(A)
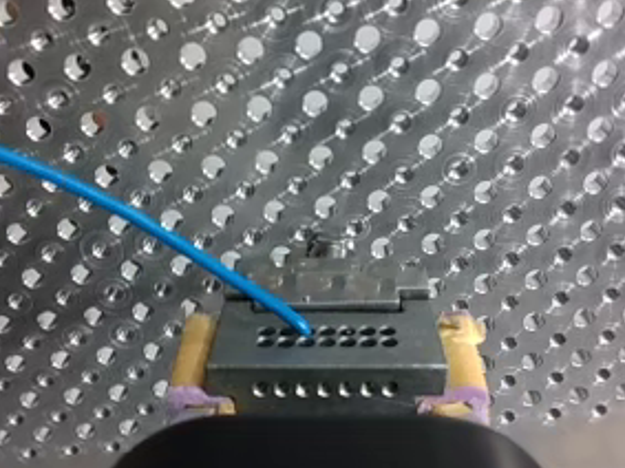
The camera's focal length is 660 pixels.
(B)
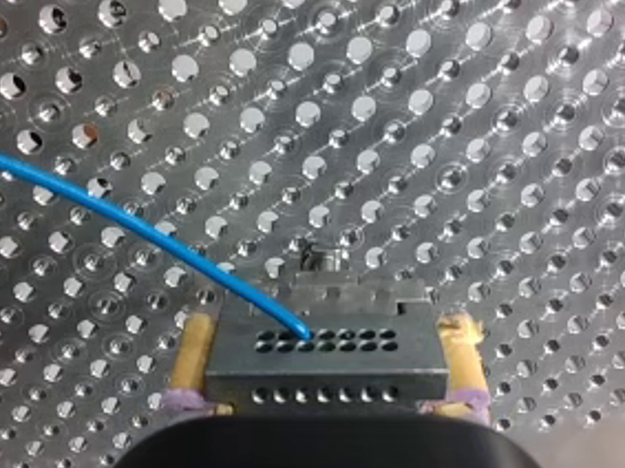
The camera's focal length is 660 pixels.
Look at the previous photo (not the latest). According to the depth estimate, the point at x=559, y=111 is 23.4 centimeters from the camera.
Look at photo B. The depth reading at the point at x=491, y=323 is 27.2 centimeters.
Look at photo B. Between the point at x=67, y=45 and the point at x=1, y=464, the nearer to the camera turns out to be the point at x=67, y=45.
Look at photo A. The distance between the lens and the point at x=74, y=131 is 24.1 centimeters.
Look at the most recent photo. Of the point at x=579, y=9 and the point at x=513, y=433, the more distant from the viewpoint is the point at x=513, y=433.
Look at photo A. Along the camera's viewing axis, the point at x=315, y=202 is 25.2 centimeters out.
